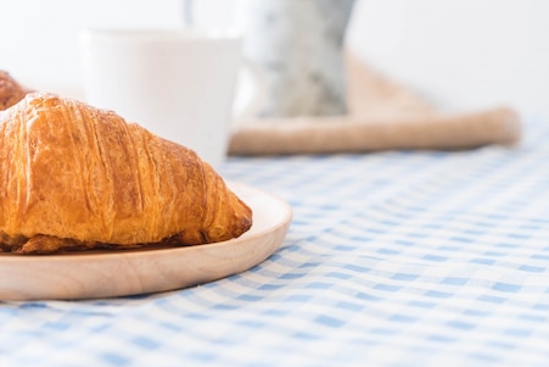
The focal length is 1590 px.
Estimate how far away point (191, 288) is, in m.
0.607
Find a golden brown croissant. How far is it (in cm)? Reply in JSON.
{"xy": [54, 189], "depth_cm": 59.4}
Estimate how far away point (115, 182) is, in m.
0.602
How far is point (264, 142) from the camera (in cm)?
89.5
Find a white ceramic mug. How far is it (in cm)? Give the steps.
Pixel: (169, 83)
Endpoints: (82, 51), (248, 112)
Size in pixels = √((248 − 82)² + (112 − 51)²) = 177 px
True size ≈ 8.7 cm
Depth = focal length × true size ÷ size in pixels = 1590 × 8.7 ÷ 177 = 78.2 cm
